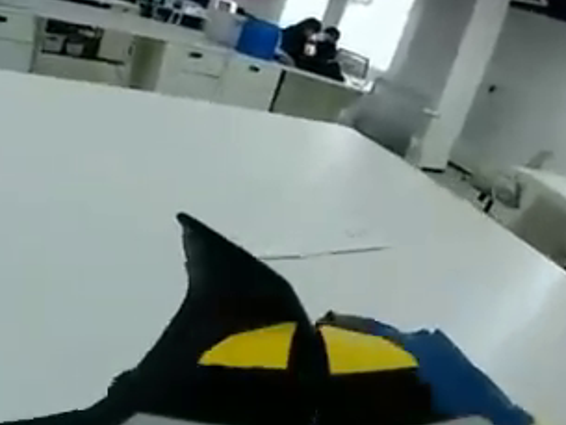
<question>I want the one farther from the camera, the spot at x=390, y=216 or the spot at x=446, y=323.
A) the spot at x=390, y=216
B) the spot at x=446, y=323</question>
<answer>A</answer>
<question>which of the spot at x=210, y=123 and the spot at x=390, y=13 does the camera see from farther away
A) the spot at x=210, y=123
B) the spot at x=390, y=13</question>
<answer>B</answer>
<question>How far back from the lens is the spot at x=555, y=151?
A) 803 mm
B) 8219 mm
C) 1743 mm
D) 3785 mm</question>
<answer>D</answer>
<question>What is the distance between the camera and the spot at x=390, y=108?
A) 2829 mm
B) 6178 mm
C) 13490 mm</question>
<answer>A</answer>
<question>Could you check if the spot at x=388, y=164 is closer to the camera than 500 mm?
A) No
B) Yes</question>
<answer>A</answer>
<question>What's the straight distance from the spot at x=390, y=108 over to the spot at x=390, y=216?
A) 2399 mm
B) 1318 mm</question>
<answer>A</answer>
